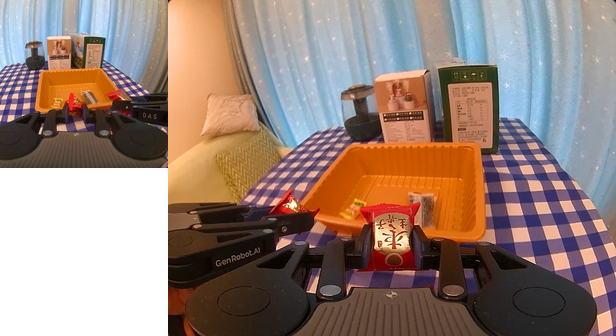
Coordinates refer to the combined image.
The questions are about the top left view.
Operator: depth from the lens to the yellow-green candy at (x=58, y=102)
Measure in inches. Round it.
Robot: It's 13 in away.
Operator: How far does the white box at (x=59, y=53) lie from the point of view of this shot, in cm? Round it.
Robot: About 50 cm from the camera.
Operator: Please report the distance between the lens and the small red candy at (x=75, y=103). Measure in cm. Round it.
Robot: It's about 14 cm away.
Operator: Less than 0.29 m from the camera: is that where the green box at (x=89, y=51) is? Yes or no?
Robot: No
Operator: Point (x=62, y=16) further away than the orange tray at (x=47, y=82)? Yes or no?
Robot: Yes
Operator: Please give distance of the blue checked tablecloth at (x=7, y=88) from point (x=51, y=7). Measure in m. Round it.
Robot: Just about 0.72 m.
